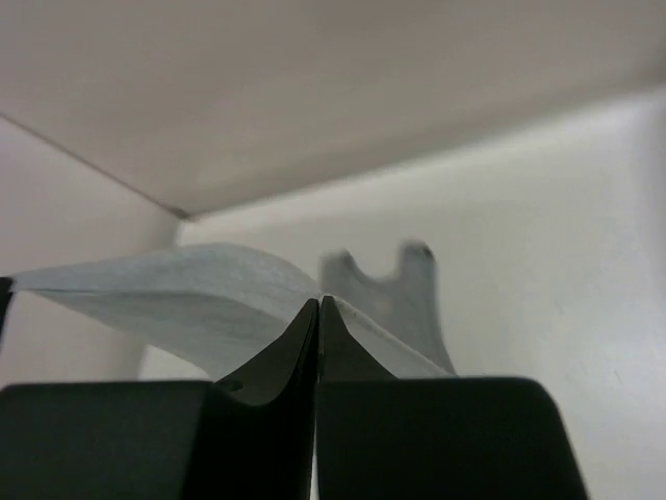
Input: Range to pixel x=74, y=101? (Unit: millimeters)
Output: 667 millimeters
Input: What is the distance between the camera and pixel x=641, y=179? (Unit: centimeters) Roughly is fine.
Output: 47 centimeters
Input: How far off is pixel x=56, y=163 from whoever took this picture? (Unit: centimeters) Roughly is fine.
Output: 81 centimeters
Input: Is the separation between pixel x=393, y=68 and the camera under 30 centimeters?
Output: no
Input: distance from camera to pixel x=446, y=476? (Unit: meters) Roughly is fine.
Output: 0.03 meters
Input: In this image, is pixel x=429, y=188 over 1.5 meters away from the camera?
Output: no
